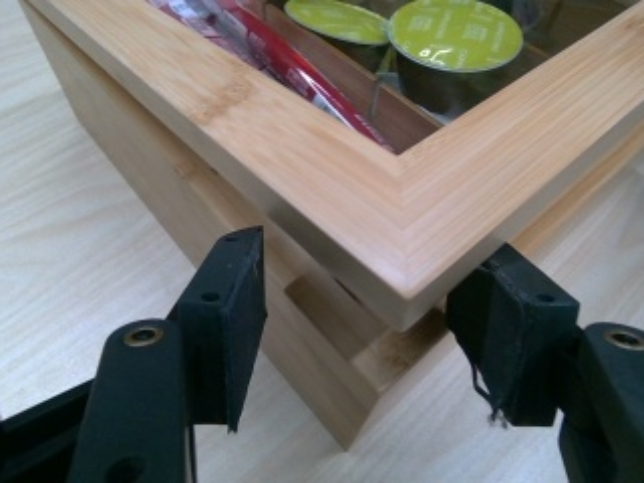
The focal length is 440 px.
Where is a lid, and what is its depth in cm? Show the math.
Location: (455, 35)
Edges: (391, 36), (522, 36)
Size in pixels = 522 - 391 = 131 px
True size ~ 5.1 cm
Distance = focal length * true size / size in pixels = 440 * 5.1 / 131 = 17.1 cm
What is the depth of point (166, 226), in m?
0.202
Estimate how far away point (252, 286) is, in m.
0.086
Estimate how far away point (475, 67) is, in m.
0.161
